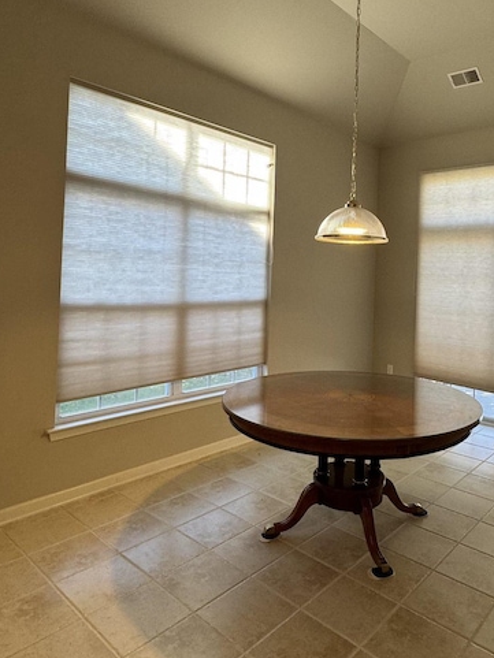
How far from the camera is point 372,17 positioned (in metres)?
3.13

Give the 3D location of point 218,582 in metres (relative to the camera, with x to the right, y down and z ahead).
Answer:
(-0.10, 1.17, 2.37)

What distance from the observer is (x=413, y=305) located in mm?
4935

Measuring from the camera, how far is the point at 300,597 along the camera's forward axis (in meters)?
2.23

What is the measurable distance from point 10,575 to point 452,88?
4.74 metres

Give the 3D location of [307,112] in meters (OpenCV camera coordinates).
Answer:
(0.61, -2.15, 4.22)

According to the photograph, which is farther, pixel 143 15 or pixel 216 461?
pixel 216 461

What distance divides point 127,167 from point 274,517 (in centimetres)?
249

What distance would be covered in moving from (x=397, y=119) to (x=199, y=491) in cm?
402

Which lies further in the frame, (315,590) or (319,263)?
(319,263)

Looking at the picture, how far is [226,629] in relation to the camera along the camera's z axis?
207cm

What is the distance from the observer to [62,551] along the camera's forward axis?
8.93 feet

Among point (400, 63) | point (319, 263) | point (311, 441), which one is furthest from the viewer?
point (319, 263)

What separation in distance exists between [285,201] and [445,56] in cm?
192

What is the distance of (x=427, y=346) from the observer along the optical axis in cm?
480

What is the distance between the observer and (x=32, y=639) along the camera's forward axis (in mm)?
2135

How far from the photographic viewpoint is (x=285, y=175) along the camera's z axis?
13.6ft

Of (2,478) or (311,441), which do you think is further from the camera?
(2,478)

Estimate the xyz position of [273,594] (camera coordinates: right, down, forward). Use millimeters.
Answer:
(151, 1189, 2263)

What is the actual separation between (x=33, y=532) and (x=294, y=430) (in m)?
1.77

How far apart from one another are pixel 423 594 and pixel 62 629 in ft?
5.08

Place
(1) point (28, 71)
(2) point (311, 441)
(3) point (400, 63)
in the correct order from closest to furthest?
(2) point (311, 441)
(1) point (28, 71)
(3) point (400, 63)

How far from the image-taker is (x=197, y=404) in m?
3.84
